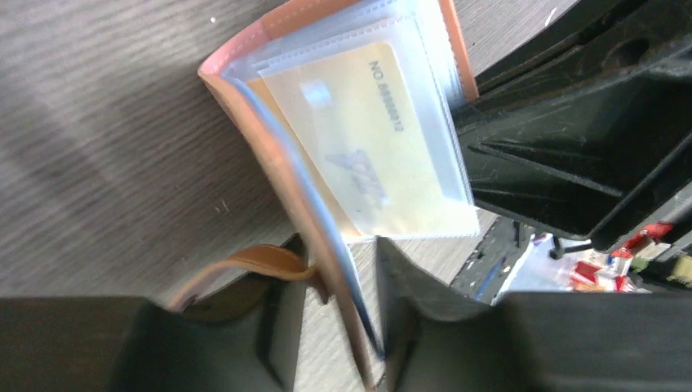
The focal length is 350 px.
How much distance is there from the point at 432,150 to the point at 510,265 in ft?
1.155

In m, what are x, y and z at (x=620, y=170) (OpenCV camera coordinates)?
(0.087, -0.008, 0.110)

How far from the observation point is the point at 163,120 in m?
0.108

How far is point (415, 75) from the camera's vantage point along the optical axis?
9.7 centimetres

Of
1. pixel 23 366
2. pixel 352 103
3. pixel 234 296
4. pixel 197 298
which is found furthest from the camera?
pixel 197 298

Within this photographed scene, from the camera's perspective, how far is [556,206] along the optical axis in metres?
0.130

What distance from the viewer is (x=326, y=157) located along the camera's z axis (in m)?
0.118

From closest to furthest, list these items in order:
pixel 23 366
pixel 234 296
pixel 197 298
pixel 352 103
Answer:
1. pixel 23 366
2. pixel 234 296
3. pixel 352 103
4. pixel 197 298

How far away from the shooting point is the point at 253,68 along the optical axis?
107mm

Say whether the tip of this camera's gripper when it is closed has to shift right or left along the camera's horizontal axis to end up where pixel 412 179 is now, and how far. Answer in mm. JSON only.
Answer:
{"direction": "right", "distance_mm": 25}

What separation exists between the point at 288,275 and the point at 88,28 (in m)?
0.083

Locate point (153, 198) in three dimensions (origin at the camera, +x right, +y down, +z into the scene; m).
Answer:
(-0.062, 0.001, 0.112)

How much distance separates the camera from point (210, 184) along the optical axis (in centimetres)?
12.5

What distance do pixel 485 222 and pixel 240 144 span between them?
26.8 centimetres

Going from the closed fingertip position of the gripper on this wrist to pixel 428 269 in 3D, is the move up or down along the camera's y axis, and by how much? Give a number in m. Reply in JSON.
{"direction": "down", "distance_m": 0.038}

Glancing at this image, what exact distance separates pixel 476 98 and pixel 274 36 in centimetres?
6.8

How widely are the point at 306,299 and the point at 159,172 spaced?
0.098 metres

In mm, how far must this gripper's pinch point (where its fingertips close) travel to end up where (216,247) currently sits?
49

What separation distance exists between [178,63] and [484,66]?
0.212m

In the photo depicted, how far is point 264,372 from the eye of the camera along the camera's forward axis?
7.3 centimetres

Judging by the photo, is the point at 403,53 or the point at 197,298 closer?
the point at 403,53

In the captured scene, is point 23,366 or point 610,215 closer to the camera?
point 23,366

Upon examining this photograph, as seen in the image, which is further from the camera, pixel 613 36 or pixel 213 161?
pixel 213 161

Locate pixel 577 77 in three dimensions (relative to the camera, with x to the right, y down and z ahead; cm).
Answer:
(6.2, -3.2, 9.4)

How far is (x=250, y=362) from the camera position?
0.204ft

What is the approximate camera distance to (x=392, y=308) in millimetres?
98

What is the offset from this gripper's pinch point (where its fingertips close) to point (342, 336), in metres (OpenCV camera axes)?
(0.001, 0.065, 0.060)
